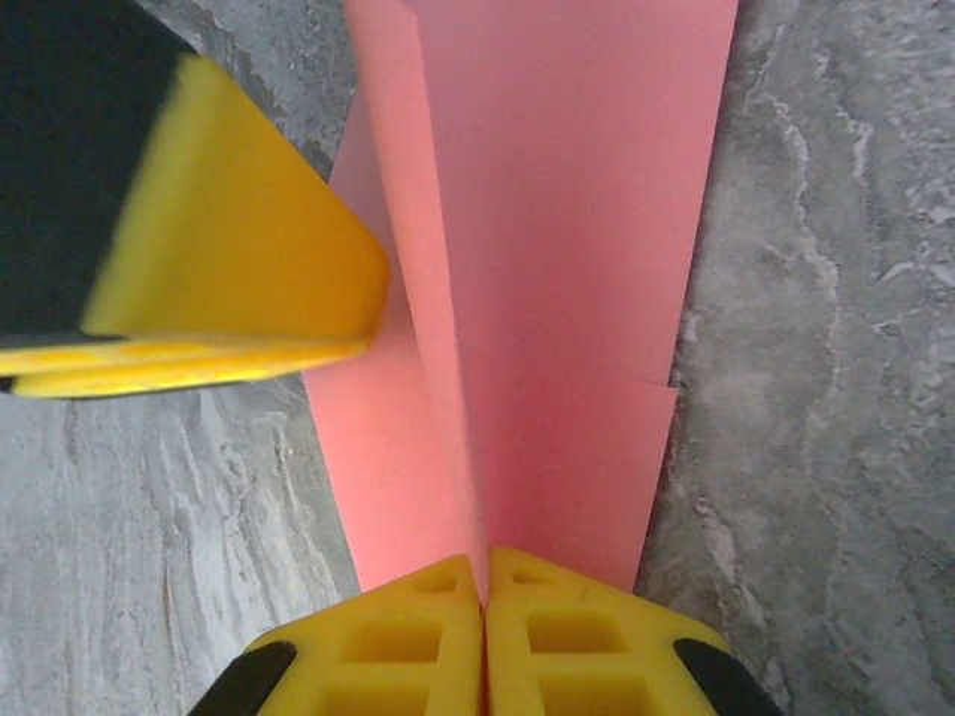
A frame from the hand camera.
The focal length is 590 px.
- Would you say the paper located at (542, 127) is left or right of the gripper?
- right
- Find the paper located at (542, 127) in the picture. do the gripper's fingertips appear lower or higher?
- lower
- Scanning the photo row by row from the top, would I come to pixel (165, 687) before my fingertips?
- no
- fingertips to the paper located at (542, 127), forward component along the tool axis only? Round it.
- 5 cm
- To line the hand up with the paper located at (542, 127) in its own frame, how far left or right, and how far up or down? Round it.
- right by 1 cm, up by 6 cm
